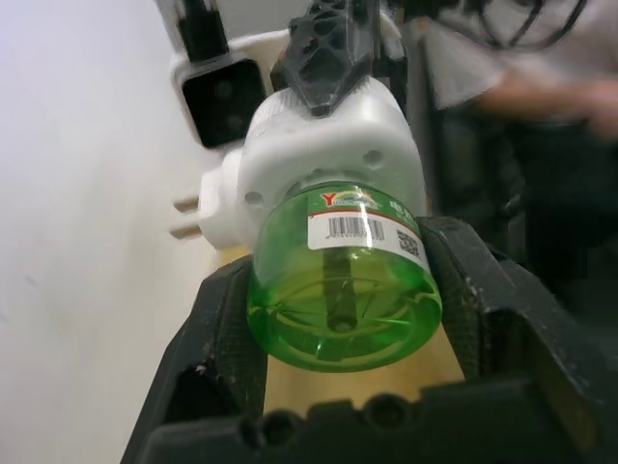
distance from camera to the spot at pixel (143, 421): 2.6 inches
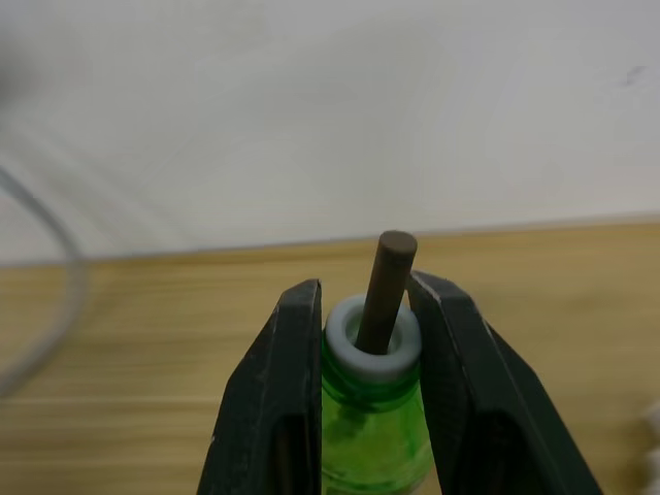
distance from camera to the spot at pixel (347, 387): 3.3 inches
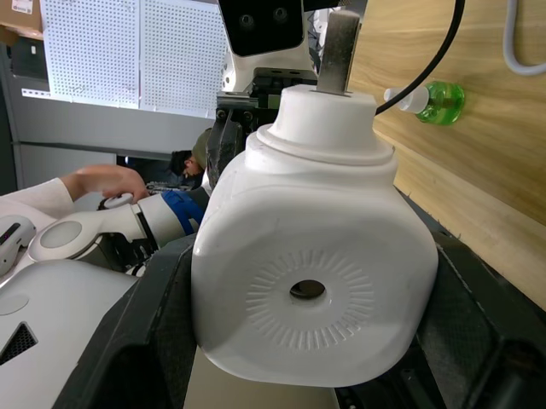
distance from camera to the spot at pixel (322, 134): 2.7 inches
